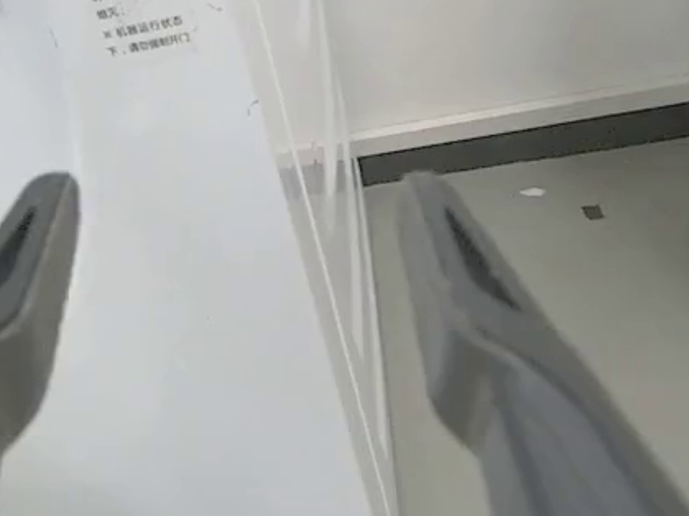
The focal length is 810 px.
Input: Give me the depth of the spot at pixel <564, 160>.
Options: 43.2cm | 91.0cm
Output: 91.0cm
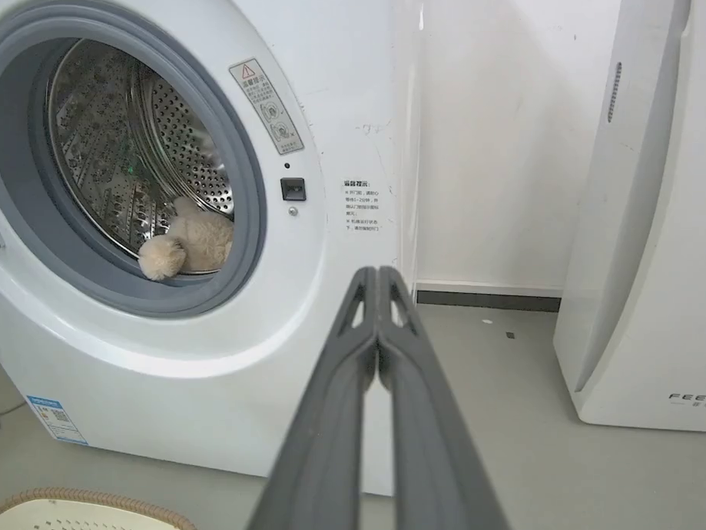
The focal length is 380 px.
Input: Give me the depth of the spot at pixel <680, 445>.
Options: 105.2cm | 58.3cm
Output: 58.3cm
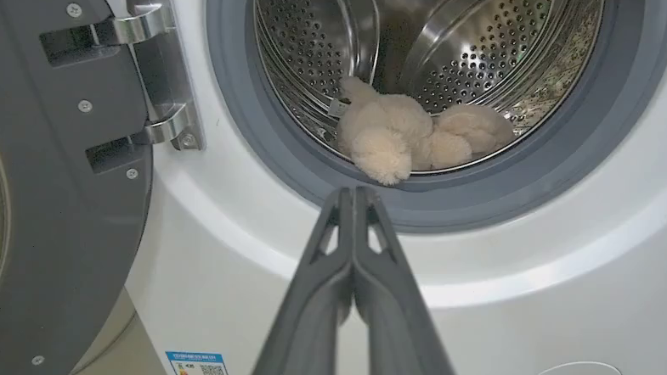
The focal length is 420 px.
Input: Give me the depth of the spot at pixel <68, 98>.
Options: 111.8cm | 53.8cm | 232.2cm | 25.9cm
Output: 25.9cm
